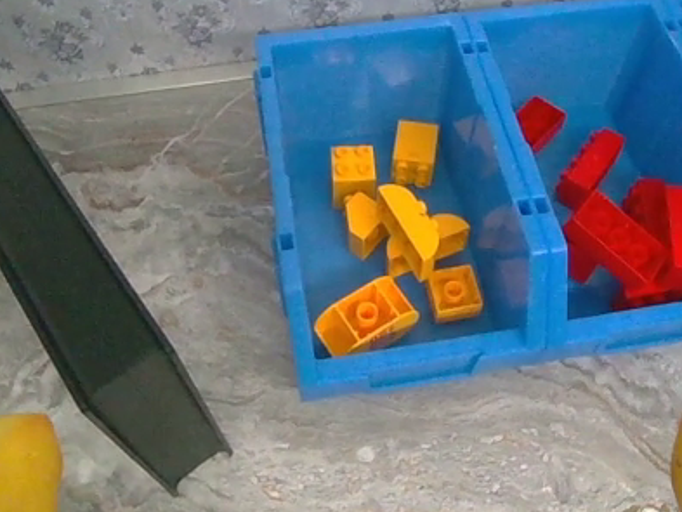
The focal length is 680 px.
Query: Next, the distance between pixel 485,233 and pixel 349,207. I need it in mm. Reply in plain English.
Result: The distance of pixel 485,233 from pixel 349,207 is about 99 millimeters.
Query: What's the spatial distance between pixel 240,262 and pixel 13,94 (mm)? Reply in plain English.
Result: Pixel 13,94 lies at a distance from pixel 240,262 of about 294 millimeters.
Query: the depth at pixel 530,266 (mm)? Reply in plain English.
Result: Measured from the camera, pixel 530,266 is 391 millimeters away.
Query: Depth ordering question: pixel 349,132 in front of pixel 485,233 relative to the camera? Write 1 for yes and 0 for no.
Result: 0
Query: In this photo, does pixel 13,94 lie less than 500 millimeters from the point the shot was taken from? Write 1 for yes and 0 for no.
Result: 0
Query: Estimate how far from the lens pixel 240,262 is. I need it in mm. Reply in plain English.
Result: Seen from the camera, pixel 240,262 lies at a depth of 516 millimeters.
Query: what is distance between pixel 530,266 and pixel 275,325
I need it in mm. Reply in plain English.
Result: Pixel 275,325 lies at a distance from pixel 530,266 of about 189 millimeters.
